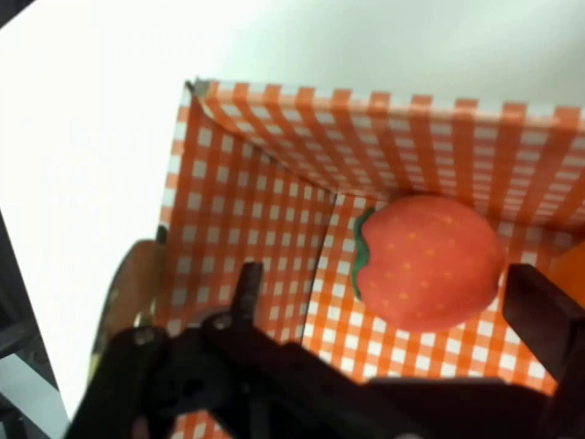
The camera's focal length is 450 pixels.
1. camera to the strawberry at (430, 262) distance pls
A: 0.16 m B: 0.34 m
A
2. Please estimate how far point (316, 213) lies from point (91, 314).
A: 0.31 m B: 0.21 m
B
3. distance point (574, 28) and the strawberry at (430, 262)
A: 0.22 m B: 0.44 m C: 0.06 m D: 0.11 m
D
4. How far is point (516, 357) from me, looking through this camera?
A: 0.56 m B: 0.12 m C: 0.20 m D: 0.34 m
C
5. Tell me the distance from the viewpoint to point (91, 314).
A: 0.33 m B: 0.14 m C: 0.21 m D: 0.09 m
A
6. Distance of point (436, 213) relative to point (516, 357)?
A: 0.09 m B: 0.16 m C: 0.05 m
A
